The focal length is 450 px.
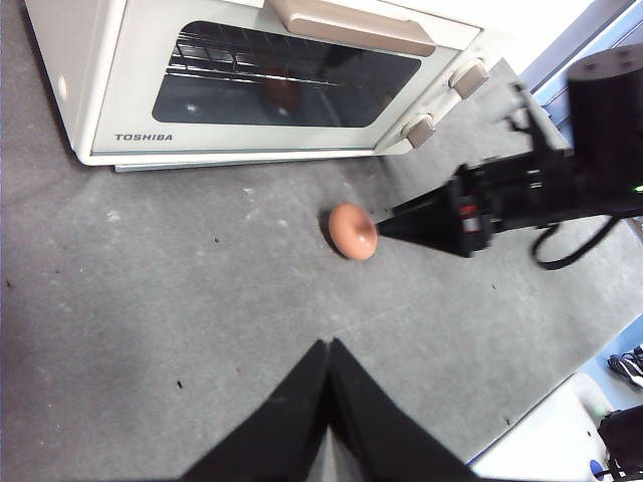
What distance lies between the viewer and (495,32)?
0.40 meters

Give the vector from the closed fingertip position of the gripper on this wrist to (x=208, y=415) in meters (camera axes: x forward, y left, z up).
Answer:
(0.188, 0.083, -0.088)

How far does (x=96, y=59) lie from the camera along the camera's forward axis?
0.853ft

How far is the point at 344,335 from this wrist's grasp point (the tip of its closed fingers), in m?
0.29

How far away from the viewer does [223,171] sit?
1.407ft

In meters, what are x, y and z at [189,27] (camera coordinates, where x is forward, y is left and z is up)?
(0.264, 0.080, 0.123)

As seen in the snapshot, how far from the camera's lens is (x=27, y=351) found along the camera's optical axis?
10.82 inches

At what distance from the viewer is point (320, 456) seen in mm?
104

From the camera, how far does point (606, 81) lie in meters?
0.30

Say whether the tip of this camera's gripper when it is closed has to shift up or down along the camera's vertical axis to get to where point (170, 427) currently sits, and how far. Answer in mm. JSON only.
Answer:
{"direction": "down", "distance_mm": 90}

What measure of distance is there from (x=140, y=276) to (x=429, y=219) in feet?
0.82

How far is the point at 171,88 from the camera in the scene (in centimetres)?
30.1

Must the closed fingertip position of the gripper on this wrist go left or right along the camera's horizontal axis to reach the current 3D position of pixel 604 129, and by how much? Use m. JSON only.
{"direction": "right", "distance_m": 0.186}

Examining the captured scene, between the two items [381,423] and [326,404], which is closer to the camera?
[381,423]

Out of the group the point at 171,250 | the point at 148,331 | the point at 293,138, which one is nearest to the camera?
the point at 148,331

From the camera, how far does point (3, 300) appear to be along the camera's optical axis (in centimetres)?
28.2

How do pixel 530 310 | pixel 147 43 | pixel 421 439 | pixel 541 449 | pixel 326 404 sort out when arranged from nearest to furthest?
pixel 421 439, pixel 326 404, pixel 147 43, pixel 541 449, pixel 530 310

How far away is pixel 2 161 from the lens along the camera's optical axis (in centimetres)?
32.6

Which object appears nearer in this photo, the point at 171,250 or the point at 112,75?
the point at 112,75

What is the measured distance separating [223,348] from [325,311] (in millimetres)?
102

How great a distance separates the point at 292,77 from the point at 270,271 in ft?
0.53

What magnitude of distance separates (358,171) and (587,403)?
38.0 centimetres

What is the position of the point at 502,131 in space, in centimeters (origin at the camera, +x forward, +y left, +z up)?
(81.8, -31.0, 19.8)

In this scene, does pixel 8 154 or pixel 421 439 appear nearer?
pixel 421 439

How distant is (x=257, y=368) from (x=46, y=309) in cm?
14.6

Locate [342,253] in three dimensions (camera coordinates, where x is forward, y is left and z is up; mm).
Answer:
(454, -13, -12)

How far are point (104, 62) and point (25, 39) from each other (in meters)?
0.20
